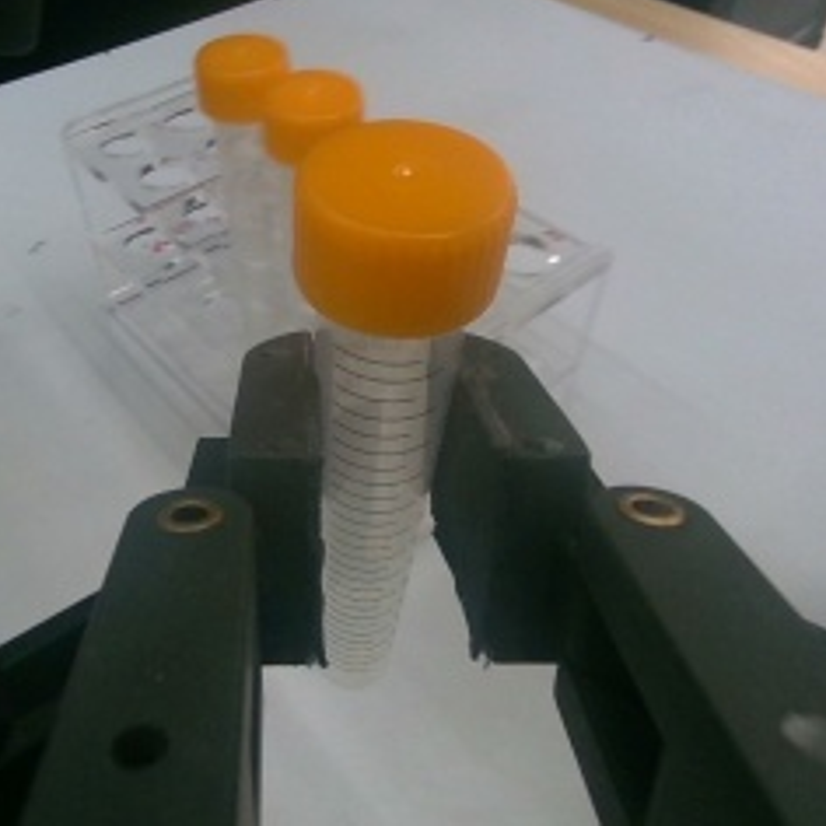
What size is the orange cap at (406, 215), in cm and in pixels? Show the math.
Actual span ~ 2.0 cm
Opposite edges: (406, 120), (406, 337)
Span in the image = 337 - 120 = 217 px
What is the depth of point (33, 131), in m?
0.388
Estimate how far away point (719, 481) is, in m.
0.235
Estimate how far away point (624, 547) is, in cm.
6.7
